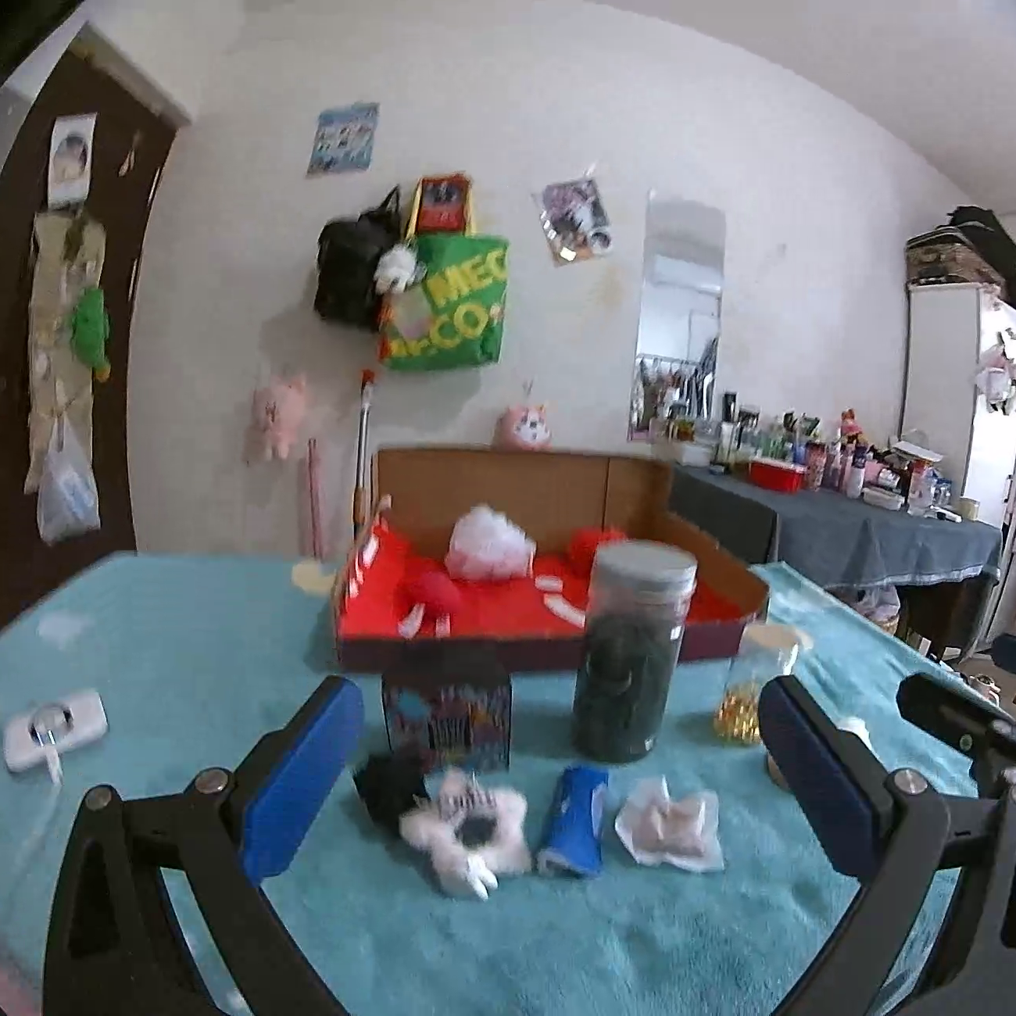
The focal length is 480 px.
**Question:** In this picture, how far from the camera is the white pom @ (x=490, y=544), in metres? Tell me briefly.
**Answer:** The white pom @ (x=490, y=544) sits 0.503 m from the camera.

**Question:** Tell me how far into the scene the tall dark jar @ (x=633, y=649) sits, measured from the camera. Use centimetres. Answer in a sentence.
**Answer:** The distance between the lens and the tall dark jar @ (x=633, y=649) is 24.9 cm.

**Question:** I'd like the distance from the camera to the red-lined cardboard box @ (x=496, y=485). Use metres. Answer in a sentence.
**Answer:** Seen from the camera, the red-lined cardboard box @ (x=496, y=485) lies at a depth of 0.571 m.

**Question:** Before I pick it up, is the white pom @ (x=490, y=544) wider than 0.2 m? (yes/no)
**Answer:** no

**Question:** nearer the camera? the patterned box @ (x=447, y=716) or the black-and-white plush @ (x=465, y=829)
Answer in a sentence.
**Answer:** From the camera's viewpoint, the closer of the patterned box @ (x=447, y=716) and the black-and-white plush @ (x=465, y=829) is the black-and-white plush.

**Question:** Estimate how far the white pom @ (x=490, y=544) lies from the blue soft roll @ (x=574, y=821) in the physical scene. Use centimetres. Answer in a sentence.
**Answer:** The blue soft roll @ (x=574, y=821) and the white pom @ (x=490, y=544) sit about 33.5 cm from each other.

